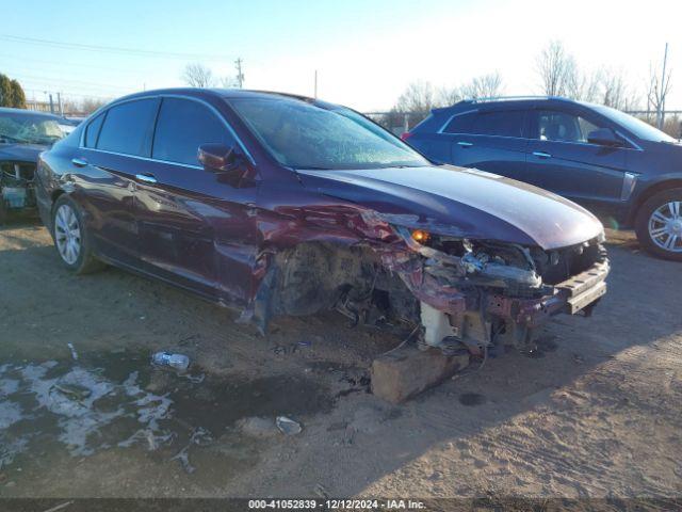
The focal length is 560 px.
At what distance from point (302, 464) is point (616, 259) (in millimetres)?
5306

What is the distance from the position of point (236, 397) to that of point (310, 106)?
244 centimetres

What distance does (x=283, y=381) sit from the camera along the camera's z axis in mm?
3514

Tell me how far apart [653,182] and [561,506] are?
17.5 feet

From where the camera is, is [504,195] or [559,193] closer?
[504,195]

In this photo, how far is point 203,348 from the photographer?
3.98m

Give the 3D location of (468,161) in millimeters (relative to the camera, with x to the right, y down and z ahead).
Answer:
(1728, -1280, 7613)

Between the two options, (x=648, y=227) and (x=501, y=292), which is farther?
(x=648, y=227)

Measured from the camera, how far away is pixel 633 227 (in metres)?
6.82

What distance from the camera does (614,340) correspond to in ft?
13.6

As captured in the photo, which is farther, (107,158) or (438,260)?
(107,158)

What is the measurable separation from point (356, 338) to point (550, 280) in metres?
1.48

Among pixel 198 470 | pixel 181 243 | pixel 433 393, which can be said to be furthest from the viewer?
pixel 181 243

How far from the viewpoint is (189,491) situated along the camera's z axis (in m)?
2.46

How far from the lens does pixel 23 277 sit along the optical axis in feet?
18.2

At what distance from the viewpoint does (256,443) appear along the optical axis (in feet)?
9.31

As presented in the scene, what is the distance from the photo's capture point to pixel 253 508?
2367 mm

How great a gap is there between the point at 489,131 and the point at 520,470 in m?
5.76

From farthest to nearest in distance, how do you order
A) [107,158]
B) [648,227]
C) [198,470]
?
[648,227] → [107,158] → [198,470]

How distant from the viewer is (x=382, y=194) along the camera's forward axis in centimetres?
318

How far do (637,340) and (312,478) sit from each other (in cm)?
286

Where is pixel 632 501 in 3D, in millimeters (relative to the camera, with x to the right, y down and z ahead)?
(1257, 1060, 2420)

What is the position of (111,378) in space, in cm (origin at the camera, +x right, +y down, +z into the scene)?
(-143, 76, 349)
